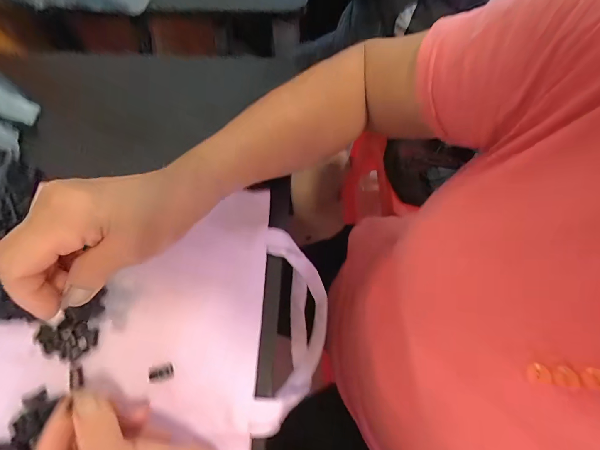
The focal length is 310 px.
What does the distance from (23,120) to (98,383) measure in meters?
0.314

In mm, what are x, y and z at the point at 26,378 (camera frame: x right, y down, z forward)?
(-236, 132, 268)

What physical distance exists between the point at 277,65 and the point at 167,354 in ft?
1.165

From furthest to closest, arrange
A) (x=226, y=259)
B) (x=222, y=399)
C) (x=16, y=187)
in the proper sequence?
(x=16, y=187), (x=226, y=259), (x=222, y=399)

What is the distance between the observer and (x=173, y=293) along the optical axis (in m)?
0.286

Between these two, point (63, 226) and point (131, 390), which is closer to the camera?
point (63, 226)

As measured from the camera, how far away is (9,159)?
34.2 cm

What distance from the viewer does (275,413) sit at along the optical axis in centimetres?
25.5

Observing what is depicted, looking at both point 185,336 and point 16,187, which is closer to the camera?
point 185,336

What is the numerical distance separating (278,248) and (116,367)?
17.4 centimetres

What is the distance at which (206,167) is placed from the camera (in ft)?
0.745

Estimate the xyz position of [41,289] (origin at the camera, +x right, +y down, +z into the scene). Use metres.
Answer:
(-0.160, 0.040, 0.192)

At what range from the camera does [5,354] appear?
0.890 feet

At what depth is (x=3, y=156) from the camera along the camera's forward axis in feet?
1.116

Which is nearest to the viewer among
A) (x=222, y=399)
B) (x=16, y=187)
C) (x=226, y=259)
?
(x=222, y=399)

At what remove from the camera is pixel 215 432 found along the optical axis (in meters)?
0.247

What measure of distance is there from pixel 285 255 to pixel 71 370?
0.208m

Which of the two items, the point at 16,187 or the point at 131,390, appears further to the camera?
the point at 16,187

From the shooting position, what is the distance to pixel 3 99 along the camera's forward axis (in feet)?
1.157

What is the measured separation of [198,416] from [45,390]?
0.452 ft

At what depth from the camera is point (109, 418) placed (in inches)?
8.29

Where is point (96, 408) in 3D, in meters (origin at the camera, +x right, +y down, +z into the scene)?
(-0.140, 0.126, 0.214)

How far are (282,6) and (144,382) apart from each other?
0.676 meters
